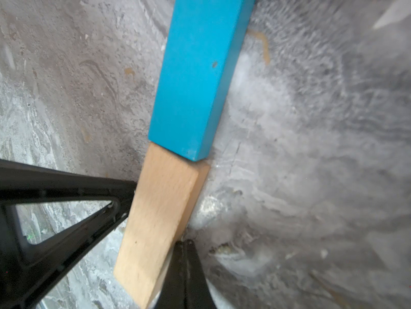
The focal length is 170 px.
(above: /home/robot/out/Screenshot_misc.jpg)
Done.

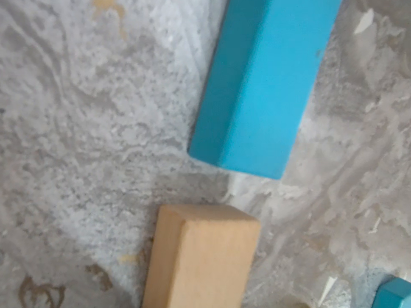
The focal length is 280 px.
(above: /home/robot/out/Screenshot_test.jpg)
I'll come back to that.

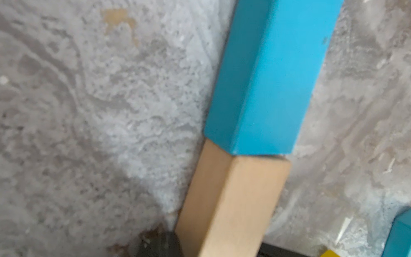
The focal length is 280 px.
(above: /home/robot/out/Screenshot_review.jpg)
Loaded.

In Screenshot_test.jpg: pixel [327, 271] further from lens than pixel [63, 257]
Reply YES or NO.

YES

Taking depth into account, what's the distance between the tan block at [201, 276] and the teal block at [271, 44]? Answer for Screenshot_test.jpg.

6.3 cm

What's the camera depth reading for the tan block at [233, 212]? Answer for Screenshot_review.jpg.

9.5 cm

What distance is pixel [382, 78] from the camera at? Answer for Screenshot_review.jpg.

15.6 cm

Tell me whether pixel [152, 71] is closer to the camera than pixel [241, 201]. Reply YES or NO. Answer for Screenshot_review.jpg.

YES

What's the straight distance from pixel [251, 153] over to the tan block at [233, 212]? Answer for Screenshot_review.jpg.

1.9 cm

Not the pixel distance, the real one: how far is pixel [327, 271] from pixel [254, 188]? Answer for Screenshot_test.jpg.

9.2 cm

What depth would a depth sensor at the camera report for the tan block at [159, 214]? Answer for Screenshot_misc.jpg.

8.2 cm

